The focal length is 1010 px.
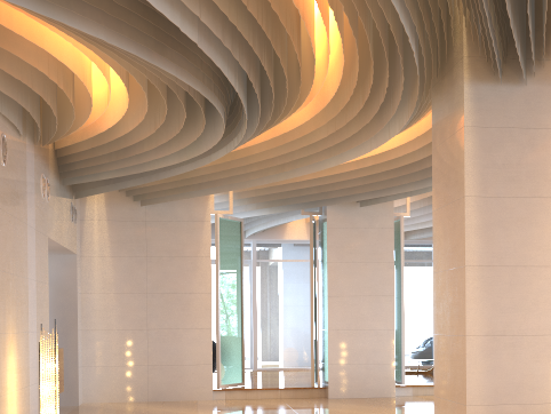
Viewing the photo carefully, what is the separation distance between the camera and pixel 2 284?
36.0ft

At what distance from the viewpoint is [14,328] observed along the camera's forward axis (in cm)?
1157

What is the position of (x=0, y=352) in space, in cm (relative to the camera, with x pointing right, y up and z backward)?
(-283, -152, -1073)

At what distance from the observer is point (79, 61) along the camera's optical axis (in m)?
11.0

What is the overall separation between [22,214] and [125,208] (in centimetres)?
628

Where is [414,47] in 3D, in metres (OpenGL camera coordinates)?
(1.10, 1.25, -8.12)

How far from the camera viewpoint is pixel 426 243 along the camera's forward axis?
86.8 ft

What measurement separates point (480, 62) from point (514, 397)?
3029mm

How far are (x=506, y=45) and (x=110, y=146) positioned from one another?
685 cm

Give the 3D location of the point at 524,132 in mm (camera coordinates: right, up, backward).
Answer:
(2246, 684, -9149)

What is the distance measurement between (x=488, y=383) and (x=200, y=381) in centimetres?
1020

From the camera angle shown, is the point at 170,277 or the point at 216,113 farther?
the point at 170,277

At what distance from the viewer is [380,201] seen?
18.0 metres

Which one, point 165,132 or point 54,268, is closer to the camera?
point 165,132

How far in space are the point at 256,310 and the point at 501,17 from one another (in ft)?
59.7

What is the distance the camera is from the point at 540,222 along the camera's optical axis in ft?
29.8

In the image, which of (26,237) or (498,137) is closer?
(498,137)

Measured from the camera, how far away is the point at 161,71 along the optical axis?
9267 mm

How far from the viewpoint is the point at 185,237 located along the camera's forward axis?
61.3 feet

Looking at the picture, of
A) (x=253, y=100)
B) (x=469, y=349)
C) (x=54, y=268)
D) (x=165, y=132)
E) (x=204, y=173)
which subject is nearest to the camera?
(x=469, y=349)

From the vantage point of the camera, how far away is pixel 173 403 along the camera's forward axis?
58.6ft

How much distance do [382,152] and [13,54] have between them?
22.3 ft

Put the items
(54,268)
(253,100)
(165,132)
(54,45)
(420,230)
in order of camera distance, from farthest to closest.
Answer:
1. (420,230)
2. (54,268)
3. (165,132)
4. (253,100)
5. (54,45)
